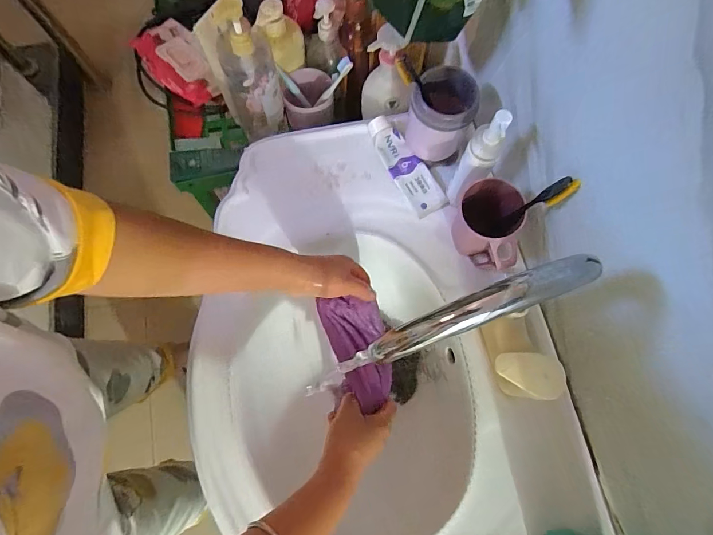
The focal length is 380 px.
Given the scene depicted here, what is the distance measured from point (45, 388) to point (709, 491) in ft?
1.789

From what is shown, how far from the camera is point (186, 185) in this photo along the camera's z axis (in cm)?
66.9

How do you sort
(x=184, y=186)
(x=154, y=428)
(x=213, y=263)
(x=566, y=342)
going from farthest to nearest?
(x=154, y=428)
(x=184, y=186)
(x=566, y=342)
(x=213, y=263)

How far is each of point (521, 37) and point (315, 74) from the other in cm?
35.0

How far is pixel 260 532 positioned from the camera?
334 mm

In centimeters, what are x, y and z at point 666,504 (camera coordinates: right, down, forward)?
(30.6, 23.4, 37.5)

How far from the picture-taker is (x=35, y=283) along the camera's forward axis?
0.290m

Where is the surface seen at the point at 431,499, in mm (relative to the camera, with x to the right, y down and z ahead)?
(98, 303, 497)

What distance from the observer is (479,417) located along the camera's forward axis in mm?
489

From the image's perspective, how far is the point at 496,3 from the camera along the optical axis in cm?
49.9

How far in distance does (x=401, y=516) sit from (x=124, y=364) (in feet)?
1.754

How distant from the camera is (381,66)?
0.575 meters

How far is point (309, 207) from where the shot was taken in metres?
0.578

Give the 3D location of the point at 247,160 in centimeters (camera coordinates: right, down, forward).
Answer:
(-16.7, -16.4, 58.4)

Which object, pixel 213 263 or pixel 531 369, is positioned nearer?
pixel 213 263

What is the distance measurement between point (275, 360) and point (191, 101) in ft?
1.676

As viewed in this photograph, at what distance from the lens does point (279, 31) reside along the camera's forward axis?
61.3 centimetres

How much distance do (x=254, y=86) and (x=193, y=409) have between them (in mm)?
466

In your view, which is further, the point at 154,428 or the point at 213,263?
the point at 154,428

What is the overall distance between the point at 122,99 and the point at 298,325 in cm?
144.2

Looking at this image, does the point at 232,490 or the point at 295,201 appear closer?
the point at 232,490

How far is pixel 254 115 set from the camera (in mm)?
614

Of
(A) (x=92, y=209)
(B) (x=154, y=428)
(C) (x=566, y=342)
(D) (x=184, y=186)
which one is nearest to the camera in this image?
(A) (x=92, y=209)
